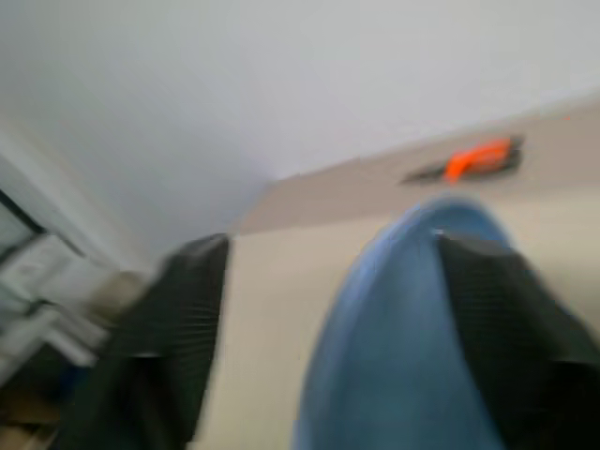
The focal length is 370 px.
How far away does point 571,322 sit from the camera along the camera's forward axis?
62 mm

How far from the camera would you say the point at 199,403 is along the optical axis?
74 millimetres

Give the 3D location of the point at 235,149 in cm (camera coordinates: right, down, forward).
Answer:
(-13.8, -17.3, 85.7)

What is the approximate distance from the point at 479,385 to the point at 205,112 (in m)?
0.831

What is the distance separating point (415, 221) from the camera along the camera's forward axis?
4.29 inches

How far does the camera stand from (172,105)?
847 millimetres

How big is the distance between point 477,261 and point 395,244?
0.081ft

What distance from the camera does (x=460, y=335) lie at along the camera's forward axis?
8.7cm

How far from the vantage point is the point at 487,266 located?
0.076m

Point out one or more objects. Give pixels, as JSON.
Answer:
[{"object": "plate", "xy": [404, 355]}]

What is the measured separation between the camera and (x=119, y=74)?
85.1 centimetres

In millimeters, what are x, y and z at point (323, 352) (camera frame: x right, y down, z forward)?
(7, 32, 93)

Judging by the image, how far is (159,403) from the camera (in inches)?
2.45

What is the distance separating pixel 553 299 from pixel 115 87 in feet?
3.299
